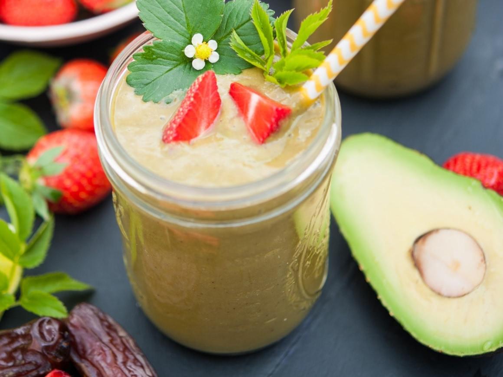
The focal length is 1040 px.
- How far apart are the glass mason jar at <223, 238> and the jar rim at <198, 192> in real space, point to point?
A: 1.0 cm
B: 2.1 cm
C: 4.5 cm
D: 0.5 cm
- B
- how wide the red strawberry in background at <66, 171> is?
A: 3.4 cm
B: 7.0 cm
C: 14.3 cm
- A
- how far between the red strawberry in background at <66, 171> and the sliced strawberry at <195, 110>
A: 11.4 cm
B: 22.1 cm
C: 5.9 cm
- A
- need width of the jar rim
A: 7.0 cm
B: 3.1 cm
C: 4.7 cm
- A
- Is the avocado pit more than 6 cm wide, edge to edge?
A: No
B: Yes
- A
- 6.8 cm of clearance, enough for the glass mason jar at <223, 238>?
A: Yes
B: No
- B
